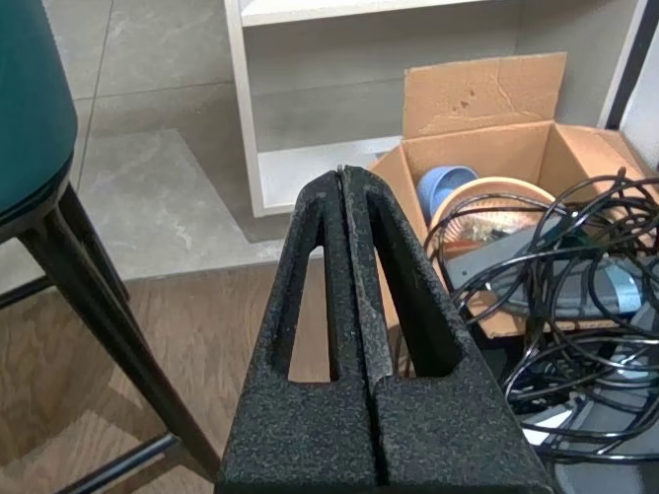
What's the range from the camera to the spot at pixel x=129, y=202? A rough figure will do.
4 feet
Estimate the camera's range to the spot at pixel x=406, y=20. A rough figure will do.
4 feet
Give me the range from the camera to the spot at pixel x=215, y=287. A rough figure will do.
4 feet
What's the camera depth reading for the spot at pixel x=130, y=174? A rough figure will do.
4 feet
The spot at pixel x=501, y=83 or the spot at pixel x=145, y=227, farther from camera?
The spot at pixel x=145, y=227
The spot at pixel x=540, y=285 from the spot at pixel x=130, y=174, distance? A rough figure will do.
3 feet
